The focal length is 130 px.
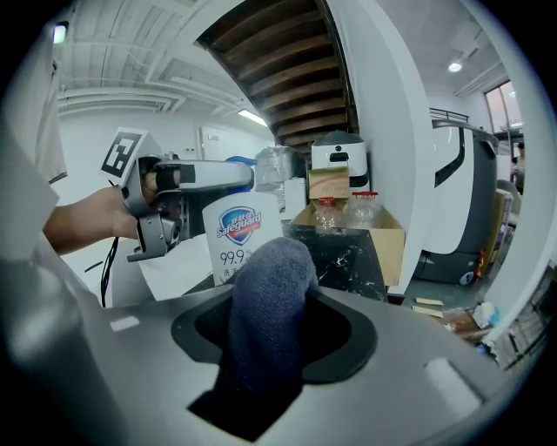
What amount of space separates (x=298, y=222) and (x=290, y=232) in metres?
0.389

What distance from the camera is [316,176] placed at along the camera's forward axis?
986mm

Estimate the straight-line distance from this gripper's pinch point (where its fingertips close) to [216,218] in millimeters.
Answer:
84

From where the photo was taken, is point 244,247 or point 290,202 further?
point 290,202

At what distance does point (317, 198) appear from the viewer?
0.991 meters

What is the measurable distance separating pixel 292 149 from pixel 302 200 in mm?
801

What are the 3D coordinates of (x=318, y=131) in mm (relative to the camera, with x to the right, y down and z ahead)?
(691, -1513, 1952)

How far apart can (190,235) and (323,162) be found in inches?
47.85

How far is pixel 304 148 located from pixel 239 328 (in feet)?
8.865

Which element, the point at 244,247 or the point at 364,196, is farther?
the point at 364,196

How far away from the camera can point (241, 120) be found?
9.641 ft

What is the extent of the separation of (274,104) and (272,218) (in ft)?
6.892

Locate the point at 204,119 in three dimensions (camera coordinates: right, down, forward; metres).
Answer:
(-1.528, -2.071, 2.129)

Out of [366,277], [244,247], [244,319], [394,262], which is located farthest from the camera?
[394,262]

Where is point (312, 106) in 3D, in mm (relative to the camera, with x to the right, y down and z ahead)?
(486, -1596, 1493)

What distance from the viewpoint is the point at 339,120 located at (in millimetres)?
1578

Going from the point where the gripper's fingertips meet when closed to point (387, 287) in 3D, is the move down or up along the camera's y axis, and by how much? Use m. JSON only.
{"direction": "down", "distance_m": 0.322}

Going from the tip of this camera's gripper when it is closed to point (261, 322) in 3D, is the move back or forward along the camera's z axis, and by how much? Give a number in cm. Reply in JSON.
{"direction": "back", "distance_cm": 4.6}

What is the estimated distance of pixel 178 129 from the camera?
1.771m

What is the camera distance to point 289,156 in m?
1.419

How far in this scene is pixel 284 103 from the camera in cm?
148.5

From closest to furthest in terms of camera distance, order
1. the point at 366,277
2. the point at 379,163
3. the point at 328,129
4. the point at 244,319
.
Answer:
the point at 244,319 → the point at 366,277 → the point at 379,163 → the point at 328,129

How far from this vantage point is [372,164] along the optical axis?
106.5 cm

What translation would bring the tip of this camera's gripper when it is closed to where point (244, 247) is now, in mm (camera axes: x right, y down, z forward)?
(-28, -23, 26)

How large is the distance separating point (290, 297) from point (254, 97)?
223.1 cm

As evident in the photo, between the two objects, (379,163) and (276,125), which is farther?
(276,125)

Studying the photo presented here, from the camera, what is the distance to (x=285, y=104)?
1.544m
